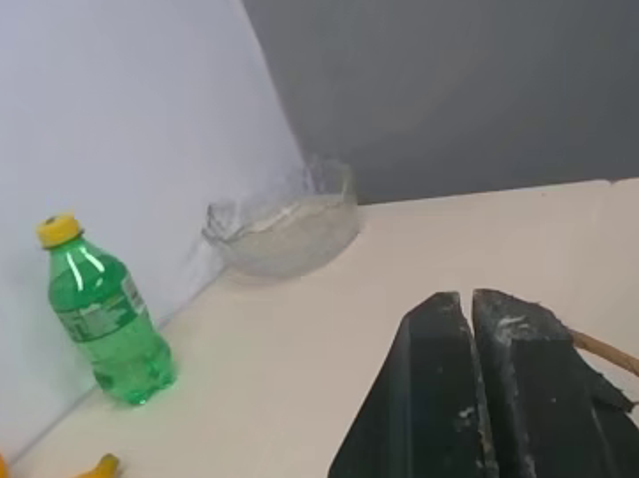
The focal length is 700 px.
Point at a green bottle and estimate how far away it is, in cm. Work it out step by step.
Position in the image: (107, 316)
Edges: (51, 216), (148, 397)
Size in the image = sqrt((148 - 51)**2 + (397 - 216)**2) = 205 px
Physical size ~ 16.3 cm
Distance from the camera = focal length * physical size / size in the image = 700 * 16.3 / 205 = 55.7 cm
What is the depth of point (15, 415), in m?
0.546
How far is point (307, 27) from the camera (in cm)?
80.7
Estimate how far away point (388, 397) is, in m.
0.072
